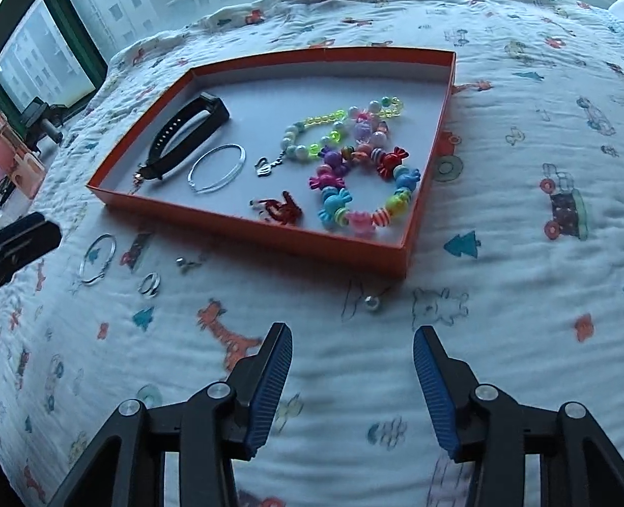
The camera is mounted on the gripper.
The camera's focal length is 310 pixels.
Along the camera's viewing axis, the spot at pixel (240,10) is 420 mm out.
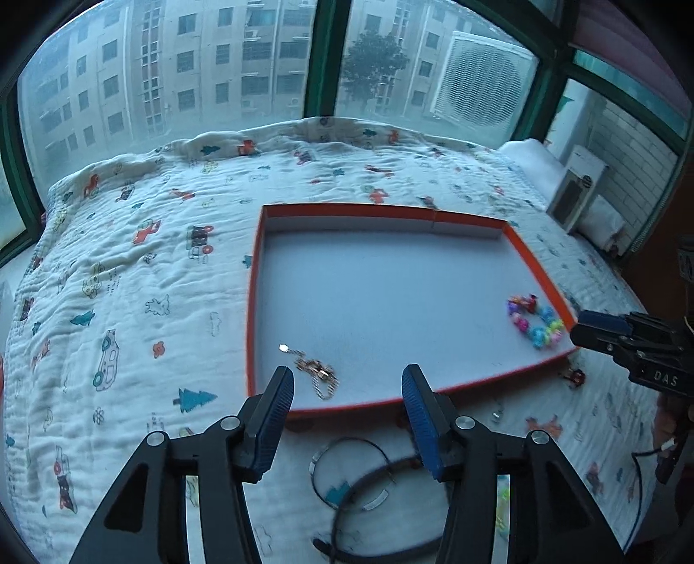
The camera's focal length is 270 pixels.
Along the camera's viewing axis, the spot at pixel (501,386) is 185 mm out.
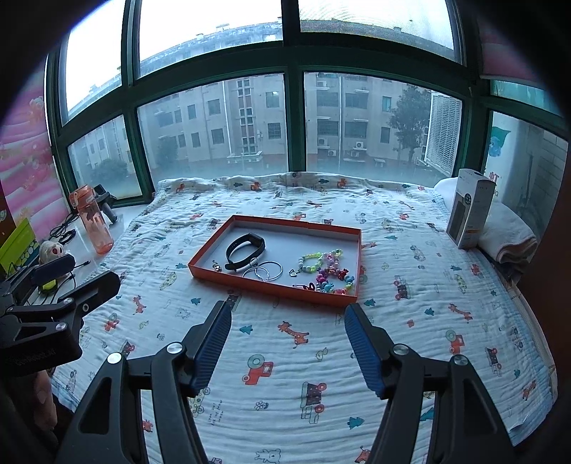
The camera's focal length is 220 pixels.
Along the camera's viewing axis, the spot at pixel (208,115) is 604 mm out.
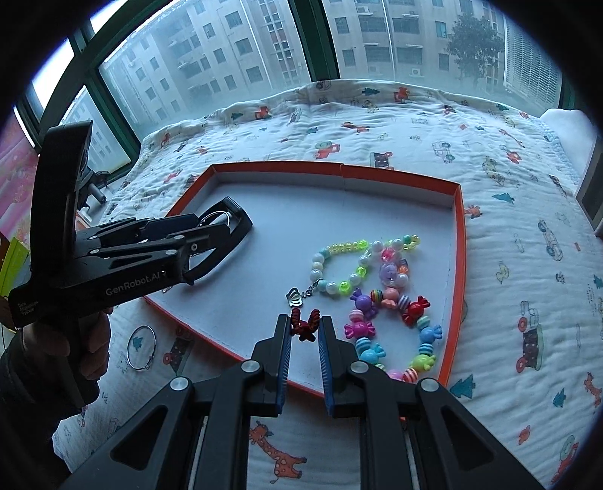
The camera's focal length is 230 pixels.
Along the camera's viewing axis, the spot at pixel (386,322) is 148 mm out.
